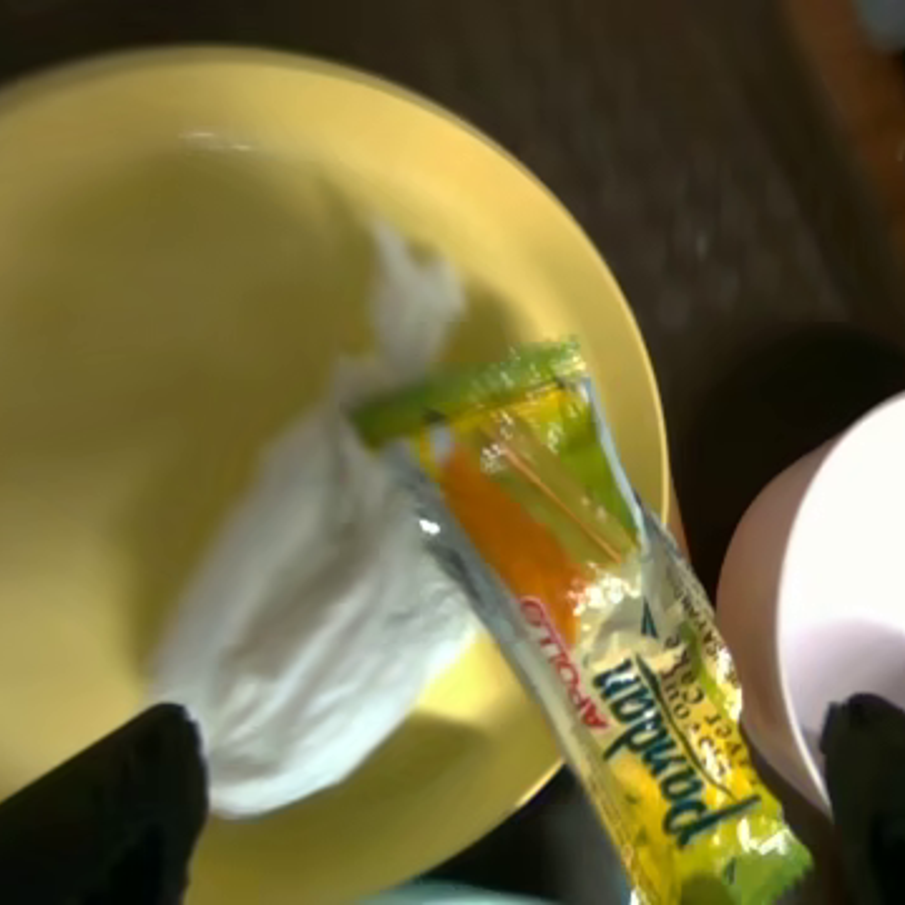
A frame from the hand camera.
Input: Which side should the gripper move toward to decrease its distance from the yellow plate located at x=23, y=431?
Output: Left
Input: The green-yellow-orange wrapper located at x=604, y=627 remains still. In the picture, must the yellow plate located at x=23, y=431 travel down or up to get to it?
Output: Down
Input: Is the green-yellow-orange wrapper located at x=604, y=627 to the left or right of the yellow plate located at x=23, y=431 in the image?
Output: Right
